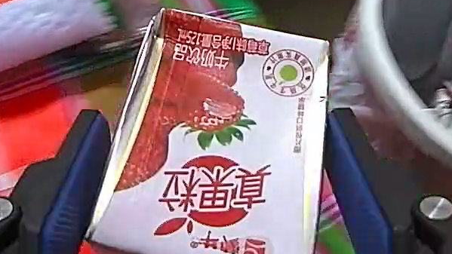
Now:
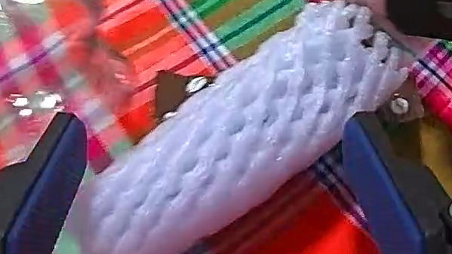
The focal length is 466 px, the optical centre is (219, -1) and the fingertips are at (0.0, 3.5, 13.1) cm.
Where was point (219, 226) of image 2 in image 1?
out of view
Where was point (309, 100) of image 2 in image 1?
[38, 17]
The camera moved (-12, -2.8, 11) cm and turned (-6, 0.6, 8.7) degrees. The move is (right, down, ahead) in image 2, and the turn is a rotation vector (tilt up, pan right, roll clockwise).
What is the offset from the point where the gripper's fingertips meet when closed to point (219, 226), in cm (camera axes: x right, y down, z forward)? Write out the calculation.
Same point in image 1: out of view, so can't triangulate
Estimated depth: about 11.3 cm
Right of the camera: about 0.0 cm
Down from the camera: about 6.0 cm
From the fingertips = (right, down, depth) - fingertips = (0.0, 6.0, 11.3) - (0.0, 3.5, 13.1) = (0.0, 2.5, -1.8) cm
Between the fingers? no
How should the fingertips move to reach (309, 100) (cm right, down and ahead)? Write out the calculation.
Same point in image 1: (38, 17)
Lens distortion: significant, but it mostly cancels in the depth
Corrected for the turn = (38, 17) rotated by (6, -0.6, -8.7) degrees = (34, -4)
Shift in x = 34 - 309 = -275 px
Pixels from centre = 34 - 219 = -185 px
Depth = (focal length * move right - pixels from centre * move ahead) / shift = (466 * (-12) - (-185) * 11) / (-275) = (-5592 - (-2035)) / (-275) = -3557 / (-275) = 12.9 cm
Right of the camera: about 2.6 cm
Down from the camera: about 2.9 cm
From the fingertips = (right, down, depth) - fingertips = (2.6, 2.9, 12.9) - (0.0, 3.5, 13.1) = (2.6, -0.6, -0.2) cm
Between the fingers? maybe
